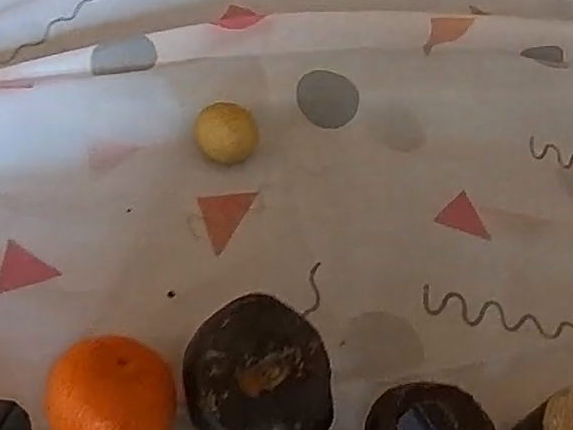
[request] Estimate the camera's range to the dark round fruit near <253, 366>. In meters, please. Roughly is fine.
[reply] 0.18 m
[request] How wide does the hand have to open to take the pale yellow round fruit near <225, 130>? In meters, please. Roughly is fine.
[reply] 0.03 m
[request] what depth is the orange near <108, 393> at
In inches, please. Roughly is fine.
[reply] 7 in
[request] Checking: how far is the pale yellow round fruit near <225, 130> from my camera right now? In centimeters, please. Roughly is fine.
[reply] 26 cm
